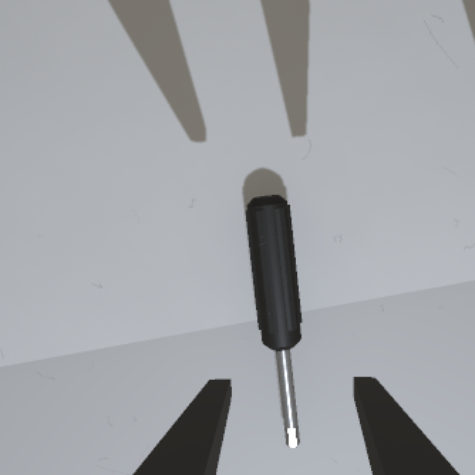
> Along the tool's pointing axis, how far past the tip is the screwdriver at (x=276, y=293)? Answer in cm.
Looks like 8 centimetres.
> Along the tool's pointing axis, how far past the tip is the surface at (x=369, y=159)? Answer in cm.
Looks like 10 centimetres.
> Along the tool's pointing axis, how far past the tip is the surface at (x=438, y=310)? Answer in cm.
Looks like 10 centimetres.
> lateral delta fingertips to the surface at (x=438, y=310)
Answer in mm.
Around 75 millimetres right.
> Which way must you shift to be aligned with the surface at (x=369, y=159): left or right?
I'd say right.
